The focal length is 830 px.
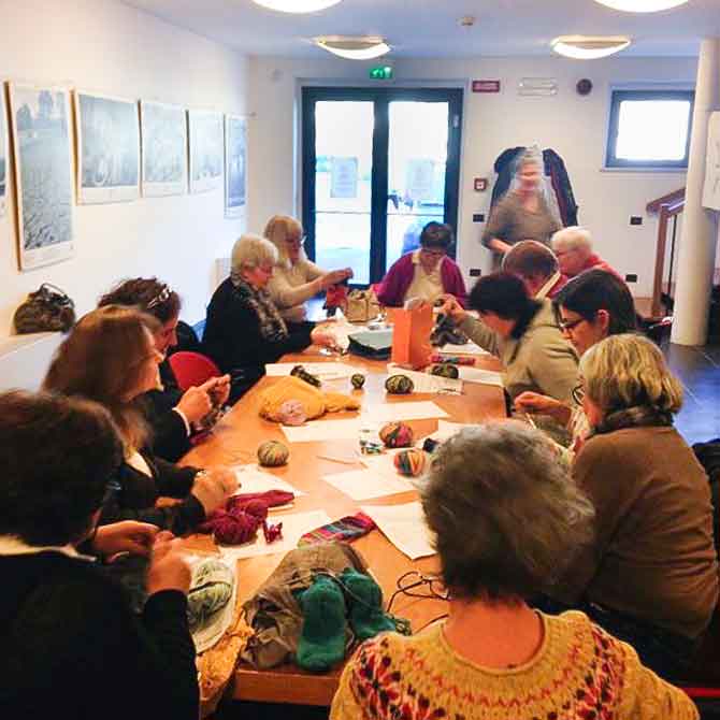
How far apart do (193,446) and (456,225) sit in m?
6.75

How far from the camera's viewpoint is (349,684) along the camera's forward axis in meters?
1.14

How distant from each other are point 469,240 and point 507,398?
579 centimetres

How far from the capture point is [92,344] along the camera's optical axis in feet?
6.59

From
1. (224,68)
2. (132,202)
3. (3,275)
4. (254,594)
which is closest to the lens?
(254,594)

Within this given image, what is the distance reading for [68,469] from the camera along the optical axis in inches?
45.9

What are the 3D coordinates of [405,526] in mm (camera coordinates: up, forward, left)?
(-413, 2059, -114)

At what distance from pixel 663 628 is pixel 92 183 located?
4.43 metres

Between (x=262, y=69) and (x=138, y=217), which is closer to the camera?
(x=138, y=217)

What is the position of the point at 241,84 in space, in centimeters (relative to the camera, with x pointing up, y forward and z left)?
(286, 859, 123)

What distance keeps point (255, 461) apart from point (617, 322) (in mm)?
1328

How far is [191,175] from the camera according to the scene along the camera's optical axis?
708 cm

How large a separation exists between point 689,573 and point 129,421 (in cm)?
134

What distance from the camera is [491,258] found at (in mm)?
8992

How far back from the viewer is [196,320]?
7.67 m

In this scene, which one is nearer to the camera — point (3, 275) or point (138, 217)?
point (3, 275)

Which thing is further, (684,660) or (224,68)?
(224,68)

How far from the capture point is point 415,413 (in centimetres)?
303

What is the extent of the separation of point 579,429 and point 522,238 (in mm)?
5641

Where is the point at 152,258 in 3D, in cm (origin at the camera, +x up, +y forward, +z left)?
(78, 636, 160)

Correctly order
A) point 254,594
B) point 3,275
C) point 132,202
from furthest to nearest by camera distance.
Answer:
point 132,202 → point 3,275 → point 254,594

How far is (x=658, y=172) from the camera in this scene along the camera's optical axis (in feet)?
28.4

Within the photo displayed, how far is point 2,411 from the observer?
1185 mm
